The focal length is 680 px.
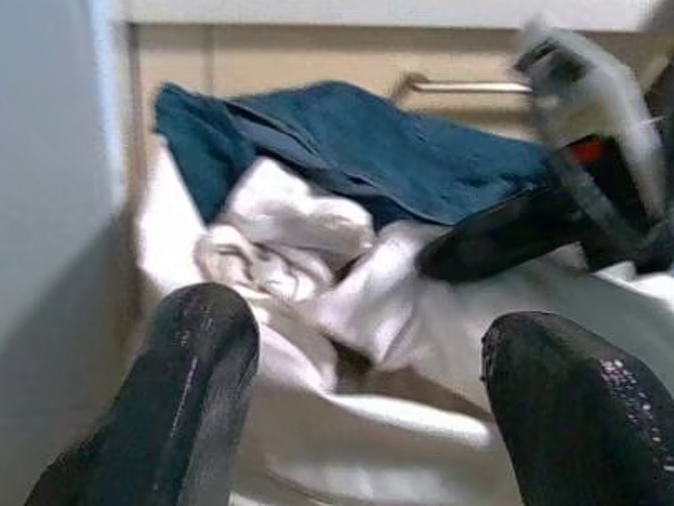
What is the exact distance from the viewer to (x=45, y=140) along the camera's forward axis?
0.33 m

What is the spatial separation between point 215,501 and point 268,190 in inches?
12.70

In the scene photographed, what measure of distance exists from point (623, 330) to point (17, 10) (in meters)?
0.32

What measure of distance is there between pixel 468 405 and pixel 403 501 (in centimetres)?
4.9

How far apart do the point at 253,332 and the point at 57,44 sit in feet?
0.86

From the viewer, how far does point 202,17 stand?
0.55m

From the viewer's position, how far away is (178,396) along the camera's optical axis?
68mm

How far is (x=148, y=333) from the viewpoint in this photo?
0.09 metres

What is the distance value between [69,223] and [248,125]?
12.3cm

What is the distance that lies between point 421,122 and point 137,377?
1.673ft

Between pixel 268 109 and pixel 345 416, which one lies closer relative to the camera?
pixel 345 416

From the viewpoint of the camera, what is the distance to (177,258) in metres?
0.32

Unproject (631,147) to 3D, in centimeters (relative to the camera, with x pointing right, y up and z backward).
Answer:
(11.6, 4.2, -27.0)

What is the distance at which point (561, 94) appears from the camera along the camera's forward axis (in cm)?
28.3

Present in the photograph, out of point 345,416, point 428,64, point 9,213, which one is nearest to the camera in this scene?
point 345,416

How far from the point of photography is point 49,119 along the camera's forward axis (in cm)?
32.7

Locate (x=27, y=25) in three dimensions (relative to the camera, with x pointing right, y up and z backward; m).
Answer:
(-0.140, 0.103, -0.299)

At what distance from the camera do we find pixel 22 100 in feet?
1.04

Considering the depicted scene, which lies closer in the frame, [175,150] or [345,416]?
[345,416]

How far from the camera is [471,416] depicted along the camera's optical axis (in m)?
0.28

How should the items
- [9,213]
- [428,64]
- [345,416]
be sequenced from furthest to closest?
1. [428,64]
2. [9,213]
3. [345,416]

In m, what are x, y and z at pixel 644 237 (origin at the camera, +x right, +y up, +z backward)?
(0.125, 0.006, -0.278)

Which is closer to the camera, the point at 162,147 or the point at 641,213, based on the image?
the point at 641,213
